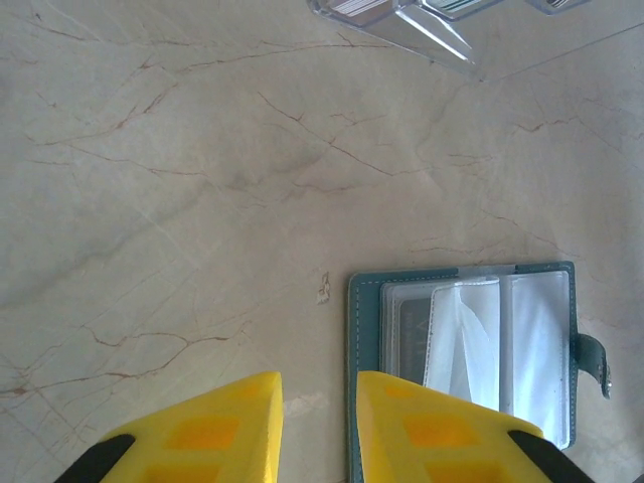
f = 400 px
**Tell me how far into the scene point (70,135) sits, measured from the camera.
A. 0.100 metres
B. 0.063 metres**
A. 0.100 metres

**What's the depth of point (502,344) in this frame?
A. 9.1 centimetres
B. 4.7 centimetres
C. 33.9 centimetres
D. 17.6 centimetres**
D. 17.6 centimetres

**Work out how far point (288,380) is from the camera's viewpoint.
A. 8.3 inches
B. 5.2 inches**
B. 5.2 inches

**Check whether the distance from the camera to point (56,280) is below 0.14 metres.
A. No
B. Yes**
B. Yes

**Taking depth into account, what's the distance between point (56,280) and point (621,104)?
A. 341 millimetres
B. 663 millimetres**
A. 341 millimetres

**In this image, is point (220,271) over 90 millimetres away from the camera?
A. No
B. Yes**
B. Yes

